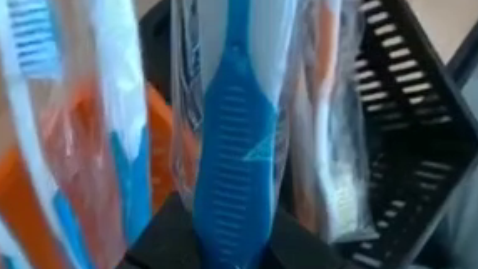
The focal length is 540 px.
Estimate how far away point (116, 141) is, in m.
0.155
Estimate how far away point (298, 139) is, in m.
0.229
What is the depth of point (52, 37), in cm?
14.6
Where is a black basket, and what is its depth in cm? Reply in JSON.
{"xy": [423, 131], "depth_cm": 26.9}
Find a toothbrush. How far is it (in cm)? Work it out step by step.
Position in the image: (116, 27)
Edges: (99, 89), (144, 84)
Apparent size = √((144 - 99)² + (89 - 84)²) = 45 px
True size ≈ 1.3 cm
Distance from the camera = focal length · true size / apparent size = 540 · 1.3 / 45 = 15.6 cm
